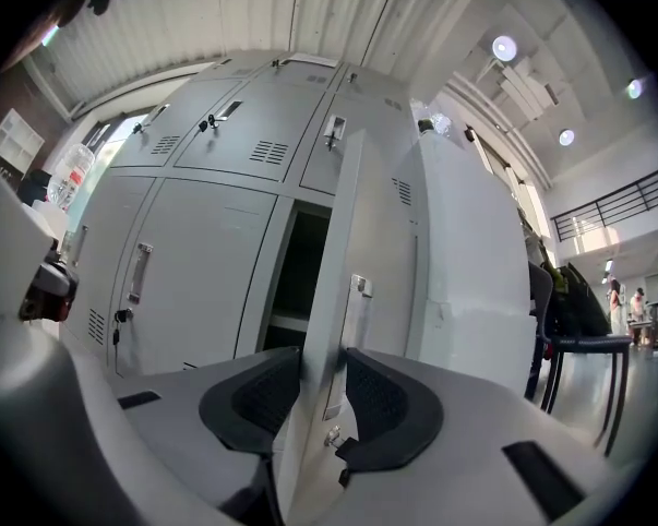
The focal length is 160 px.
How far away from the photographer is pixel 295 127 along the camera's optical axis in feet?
1.068

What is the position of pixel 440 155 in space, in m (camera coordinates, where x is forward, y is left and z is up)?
(0.368, -0.315, 0.305)

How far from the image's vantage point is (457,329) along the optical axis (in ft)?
0.845

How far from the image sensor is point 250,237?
0.838 feet

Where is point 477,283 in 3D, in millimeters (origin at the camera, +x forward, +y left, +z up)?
(308, -346, -46)

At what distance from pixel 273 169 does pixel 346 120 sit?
268 mm

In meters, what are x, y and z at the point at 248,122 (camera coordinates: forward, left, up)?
(0.304, 0.194, 0.340)

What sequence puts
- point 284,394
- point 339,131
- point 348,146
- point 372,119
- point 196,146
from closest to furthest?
point 284,394, point 348,146, point 196,146, point 339,131, point 372,119

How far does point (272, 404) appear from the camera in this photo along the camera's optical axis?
0.229ft

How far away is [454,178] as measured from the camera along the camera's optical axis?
362 mm

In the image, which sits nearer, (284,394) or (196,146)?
(284,394)

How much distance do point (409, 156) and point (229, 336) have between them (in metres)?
0.576

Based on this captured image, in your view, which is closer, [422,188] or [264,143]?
[264,143]

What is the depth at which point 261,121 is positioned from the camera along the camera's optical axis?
312 mm

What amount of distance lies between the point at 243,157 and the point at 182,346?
0.366 metres

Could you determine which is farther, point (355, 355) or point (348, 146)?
point (348, 146)

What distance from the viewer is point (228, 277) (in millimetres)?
236

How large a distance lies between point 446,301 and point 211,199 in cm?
49.1

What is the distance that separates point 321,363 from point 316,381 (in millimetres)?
14

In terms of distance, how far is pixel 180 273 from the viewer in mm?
218

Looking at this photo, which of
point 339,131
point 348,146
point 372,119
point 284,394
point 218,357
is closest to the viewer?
point 284,394

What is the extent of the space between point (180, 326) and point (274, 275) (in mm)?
181

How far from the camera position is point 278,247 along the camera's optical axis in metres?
0.262
